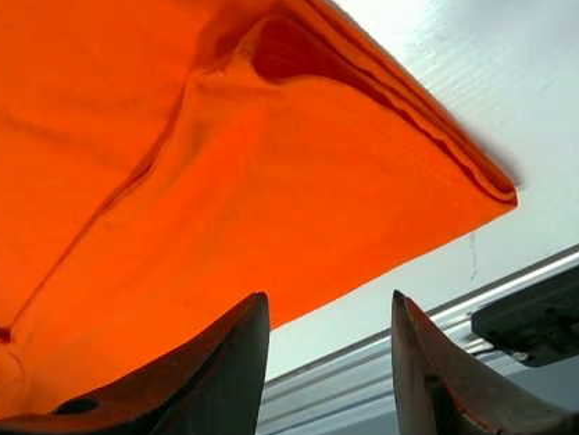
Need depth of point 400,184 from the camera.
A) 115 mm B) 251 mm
B) 251 mm
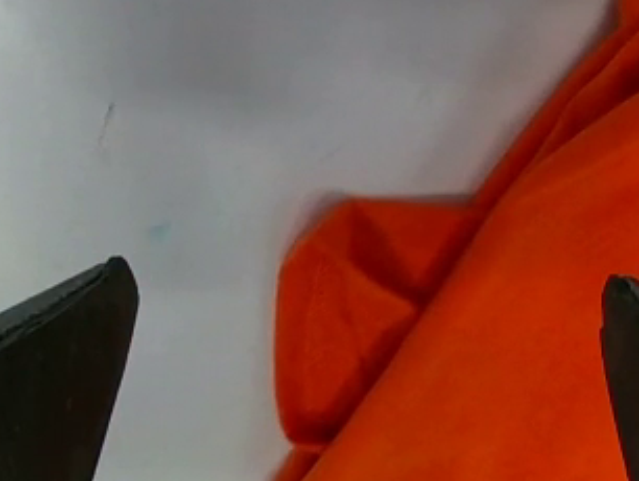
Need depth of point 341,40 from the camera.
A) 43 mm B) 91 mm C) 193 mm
C) 193 mm
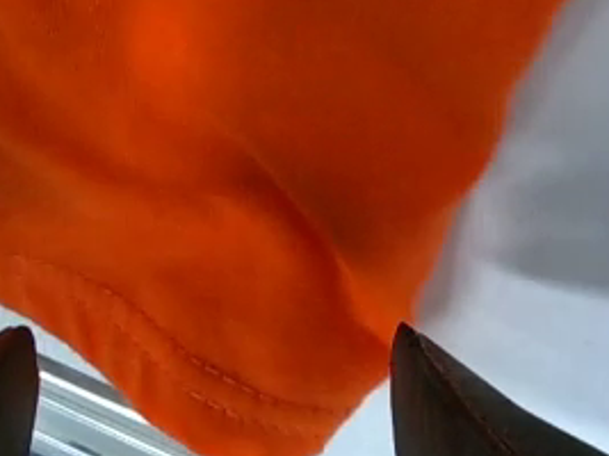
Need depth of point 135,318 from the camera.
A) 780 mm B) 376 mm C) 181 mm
C) 181 mm
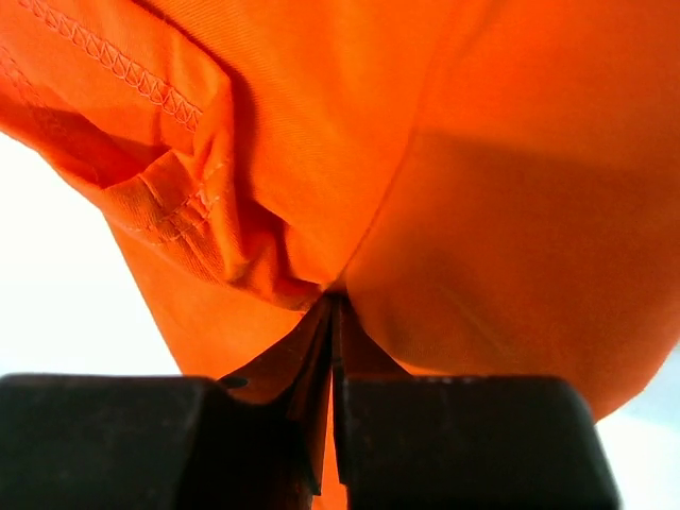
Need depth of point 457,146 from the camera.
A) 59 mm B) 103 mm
B) 103 mm
